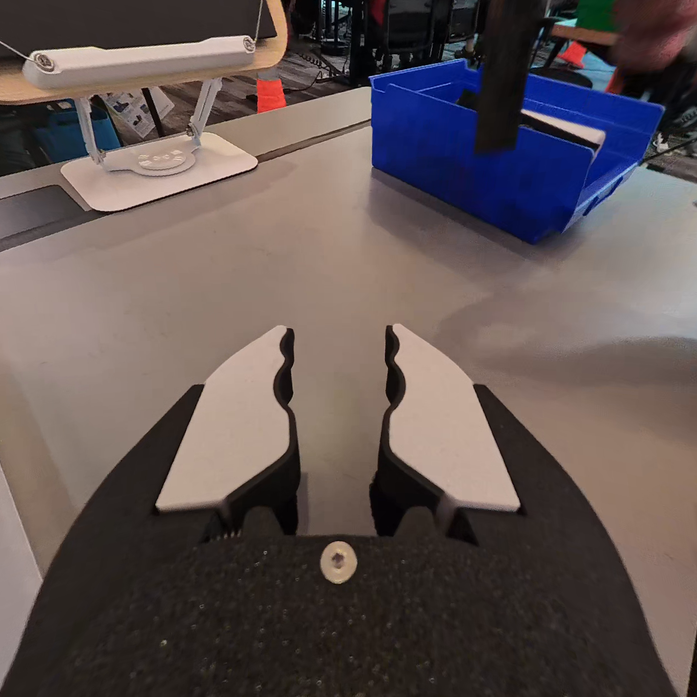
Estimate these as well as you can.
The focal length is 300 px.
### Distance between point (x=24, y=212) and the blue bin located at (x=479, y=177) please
~527 mm.

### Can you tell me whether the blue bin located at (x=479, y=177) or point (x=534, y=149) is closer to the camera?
Point (x=534, y=149).

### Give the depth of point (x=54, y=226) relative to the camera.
~333 mm.

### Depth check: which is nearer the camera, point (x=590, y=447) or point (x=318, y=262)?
Point (x=590, y=447).

